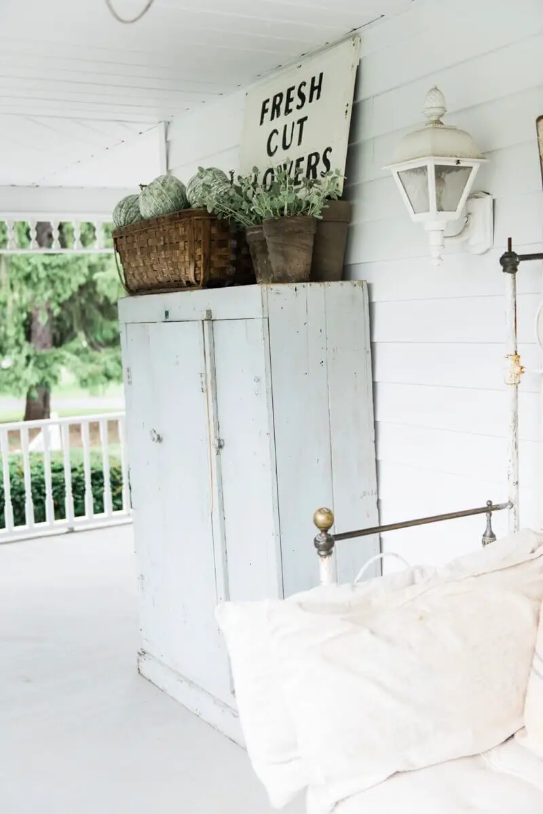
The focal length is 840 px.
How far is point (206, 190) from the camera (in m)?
2.74
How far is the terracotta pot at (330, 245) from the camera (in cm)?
272.3
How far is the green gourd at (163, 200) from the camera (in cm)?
286.9
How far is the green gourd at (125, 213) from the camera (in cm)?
310.7
